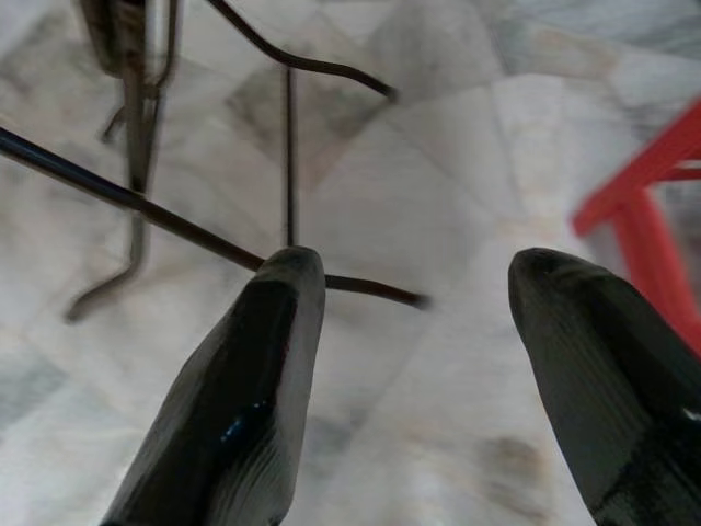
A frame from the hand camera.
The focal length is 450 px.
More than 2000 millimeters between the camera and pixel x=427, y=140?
No
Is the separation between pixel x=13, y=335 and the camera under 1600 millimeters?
Yes
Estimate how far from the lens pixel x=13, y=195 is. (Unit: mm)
I'd estimate 947 millimeters.
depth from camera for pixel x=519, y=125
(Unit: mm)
It's about 893 millimeters away.
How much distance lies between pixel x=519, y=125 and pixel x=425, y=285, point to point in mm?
I'd say 397 millimeters.
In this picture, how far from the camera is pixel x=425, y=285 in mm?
Estimated at 785 millimeters.
